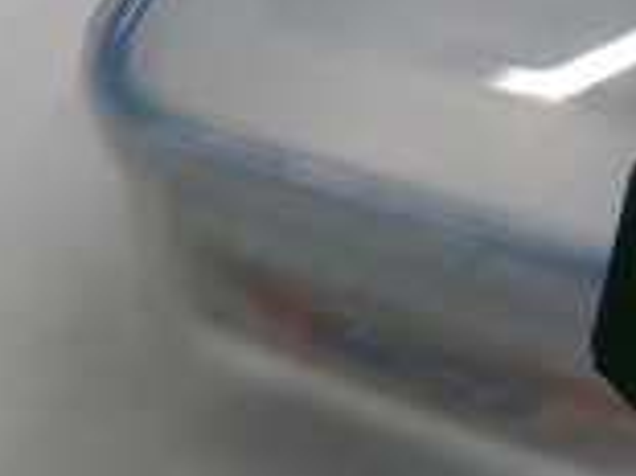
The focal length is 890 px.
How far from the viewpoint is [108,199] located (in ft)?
0.63

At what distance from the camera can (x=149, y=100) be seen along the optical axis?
0.427 feet

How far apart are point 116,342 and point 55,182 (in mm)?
43

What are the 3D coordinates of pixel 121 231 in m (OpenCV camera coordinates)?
(-0.042, -0.001, 0.188)

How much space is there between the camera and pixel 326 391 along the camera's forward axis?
174 millimetres

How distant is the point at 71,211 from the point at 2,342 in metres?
0.03

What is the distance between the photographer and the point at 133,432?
164mm

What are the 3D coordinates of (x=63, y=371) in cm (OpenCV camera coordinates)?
(-5.0, 2.6, 16.9)

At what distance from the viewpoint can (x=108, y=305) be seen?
6.99 inches

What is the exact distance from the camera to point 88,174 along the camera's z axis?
195mm

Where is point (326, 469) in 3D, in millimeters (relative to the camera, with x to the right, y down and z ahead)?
(1, 42, 167)

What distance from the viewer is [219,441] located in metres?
0.17

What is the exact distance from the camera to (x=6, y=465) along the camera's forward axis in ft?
0.52

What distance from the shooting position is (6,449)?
15.9 cm

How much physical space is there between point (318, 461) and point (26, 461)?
0.05 metres
